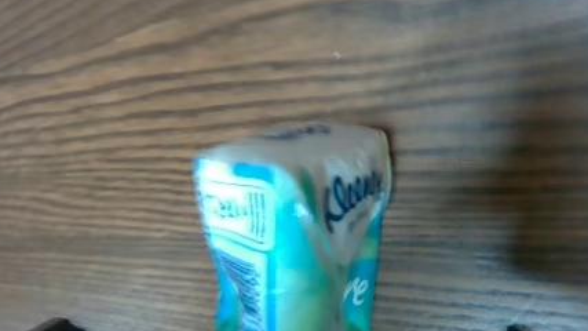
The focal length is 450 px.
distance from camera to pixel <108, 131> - 6.7 inches
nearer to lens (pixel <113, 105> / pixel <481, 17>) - pixel <481, 17>
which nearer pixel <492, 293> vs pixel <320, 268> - pixel <320, 268>
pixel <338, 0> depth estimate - 4.8 inches
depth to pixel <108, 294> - 7.4 inches
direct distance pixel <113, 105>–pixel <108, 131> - 0.4 inches
